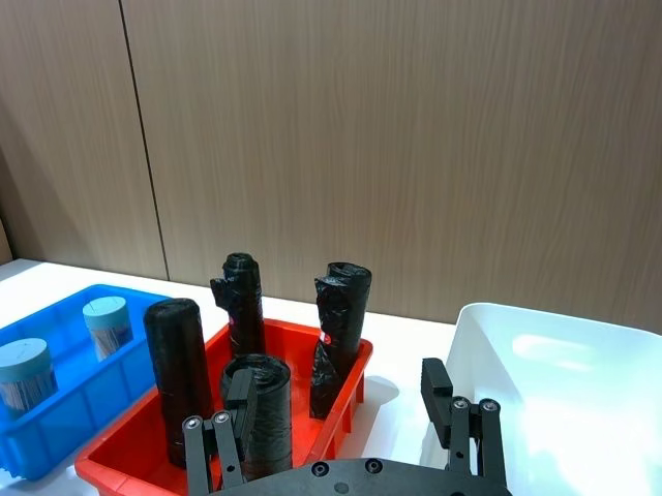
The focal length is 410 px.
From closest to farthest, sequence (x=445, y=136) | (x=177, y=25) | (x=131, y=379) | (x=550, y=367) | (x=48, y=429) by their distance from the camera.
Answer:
(x=48, y=429) < (x=550, y=367) < (x=131, y=379) < (x=445, y=136) < (x=177, y=25)

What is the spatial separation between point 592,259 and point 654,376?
0.18m

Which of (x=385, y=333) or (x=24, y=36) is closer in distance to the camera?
(x=385, y=333)

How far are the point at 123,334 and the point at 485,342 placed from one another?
436mm

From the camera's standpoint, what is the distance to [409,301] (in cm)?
63.2

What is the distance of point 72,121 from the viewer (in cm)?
70.0

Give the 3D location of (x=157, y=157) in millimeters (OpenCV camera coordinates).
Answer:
(-287, -153, 679)

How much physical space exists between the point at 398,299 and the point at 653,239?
0.34 m

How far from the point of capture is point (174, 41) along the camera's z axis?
0.60 m

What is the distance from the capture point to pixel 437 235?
1.909 feet

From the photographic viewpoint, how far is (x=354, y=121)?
0.56 meters

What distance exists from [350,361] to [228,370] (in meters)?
0.18

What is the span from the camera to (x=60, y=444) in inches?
15.11

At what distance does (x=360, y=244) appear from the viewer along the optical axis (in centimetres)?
62.3

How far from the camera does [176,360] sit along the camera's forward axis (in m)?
0.34

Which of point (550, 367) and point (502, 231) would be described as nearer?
point (550, 367)

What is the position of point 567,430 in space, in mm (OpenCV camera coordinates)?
(248, 189, 419)

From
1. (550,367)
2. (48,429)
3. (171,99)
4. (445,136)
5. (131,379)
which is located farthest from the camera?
(171,99)

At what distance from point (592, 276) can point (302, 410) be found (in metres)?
0.41

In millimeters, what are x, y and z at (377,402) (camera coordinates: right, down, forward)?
(56, 178, 469)

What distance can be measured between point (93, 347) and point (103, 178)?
0.32m

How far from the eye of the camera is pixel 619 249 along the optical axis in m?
0.52

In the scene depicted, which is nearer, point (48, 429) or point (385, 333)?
point (48, 429)
